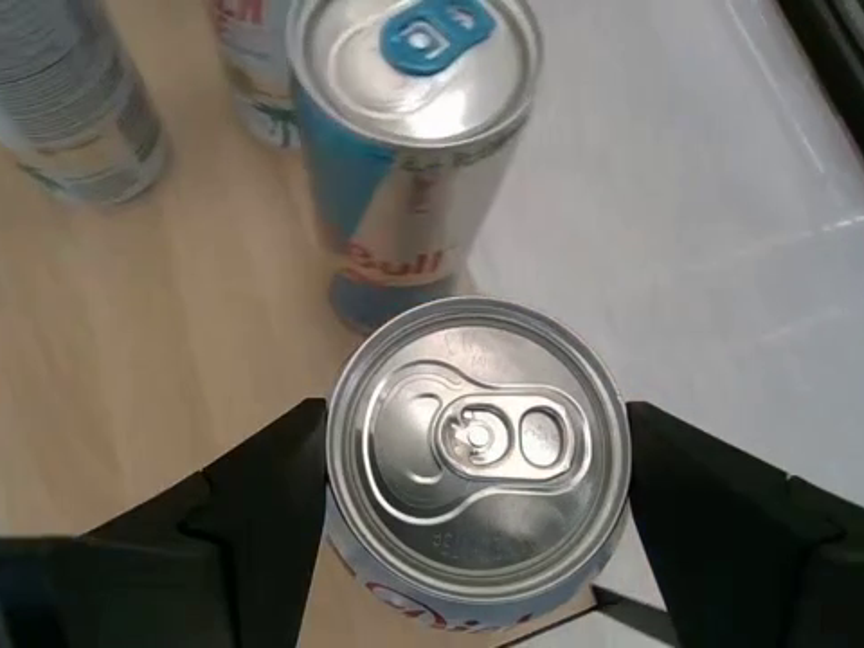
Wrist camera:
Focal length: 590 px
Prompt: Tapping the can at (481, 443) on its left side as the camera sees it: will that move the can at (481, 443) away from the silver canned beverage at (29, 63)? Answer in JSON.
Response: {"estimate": "yes"}

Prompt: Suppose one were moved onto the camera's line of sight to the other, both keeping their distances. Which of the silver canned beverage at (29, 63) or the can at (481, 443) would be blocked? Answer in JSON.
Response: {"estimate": "the silver canned beverage"}

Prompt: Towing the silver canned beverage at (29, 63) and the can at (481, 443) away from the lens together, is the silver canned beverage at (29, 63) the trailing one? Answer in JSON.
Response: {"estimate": "no"}

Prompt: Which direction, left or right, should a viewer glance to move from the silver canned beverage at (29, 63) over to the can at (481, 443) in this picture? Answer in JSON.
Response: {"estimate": "right"}

